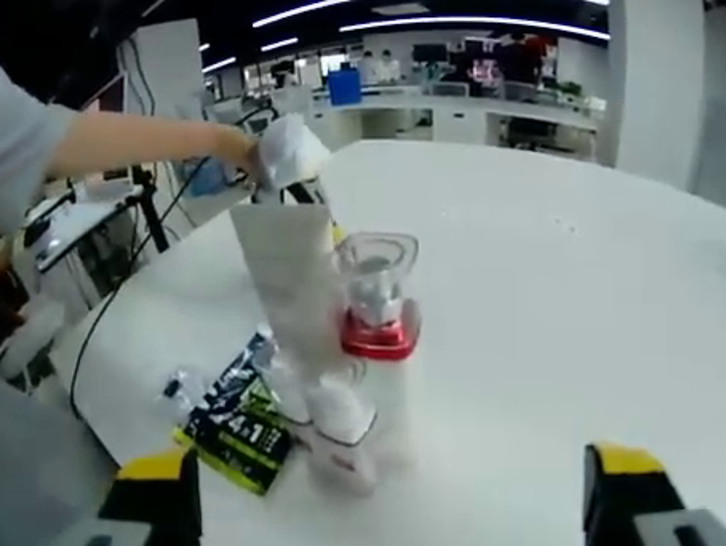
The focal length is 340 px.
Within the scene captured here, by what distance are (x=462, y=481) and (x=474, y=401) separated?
74 mm

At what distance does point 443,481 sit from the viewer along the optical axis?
200 millimetres

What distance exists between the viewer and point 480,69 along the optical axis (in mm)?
3392

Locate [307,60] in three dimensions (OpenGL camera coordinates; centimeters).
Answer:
(-100.0, 362.1, -484.8)

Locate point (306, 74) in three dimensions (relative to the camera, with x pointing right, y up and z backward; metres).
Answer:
(-1.021, 3.386, -4.973)

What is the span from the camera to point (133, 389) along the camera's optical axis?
0.300m

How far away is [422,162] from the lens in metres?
0.861

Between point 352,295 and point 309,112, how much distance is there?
2.947 metres

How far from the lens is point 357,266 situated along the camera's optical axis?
14.8 centimetres

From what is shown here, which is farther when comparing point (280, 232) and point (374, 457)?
point (374, 457)

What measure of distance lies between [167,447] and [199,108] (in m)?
4.114

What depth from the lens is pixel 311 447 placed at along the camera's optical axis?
0.187 m

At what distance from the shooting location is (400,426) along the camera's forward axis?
184mm

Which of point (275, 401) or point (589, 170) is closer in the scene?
point (275, 401)

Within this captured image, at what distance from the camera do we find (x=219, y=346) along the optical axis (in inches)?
13.66

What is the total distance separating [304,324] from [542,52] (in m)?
5.250

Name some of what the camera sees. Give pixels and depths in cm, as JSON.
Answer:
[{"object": "flat packet", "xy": [237, 420], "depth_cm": 26.0}, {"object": "tall white tube", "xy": [291, 292], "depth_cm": 17.0}]

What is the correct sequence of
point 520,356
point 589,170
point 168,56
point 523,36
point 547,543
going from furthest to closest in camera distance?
1. point 523,36
2. point 168,56
3. point 589,170
4. point 520,356
5. point 547,543
